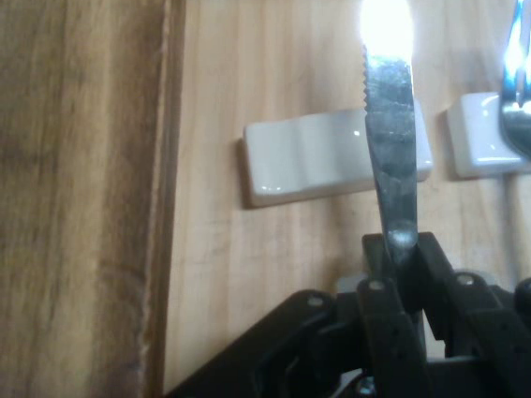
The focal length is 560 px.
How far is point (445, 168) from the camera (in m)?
0.240
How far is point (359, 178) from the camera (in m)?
0.223
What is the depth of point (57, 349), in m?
0.115
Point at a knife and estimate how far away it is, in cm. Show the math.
Location: (386, 22)
Edge pixels: (367, 112), (413, 111)
Size in the image = √((413 - 367)² + (112 - 111)²) = 46 px
True size ≈ 1.3 cm
Distance = focal length × true size / size in the image = 560 × 1.3 / 46 = 15.8 cm
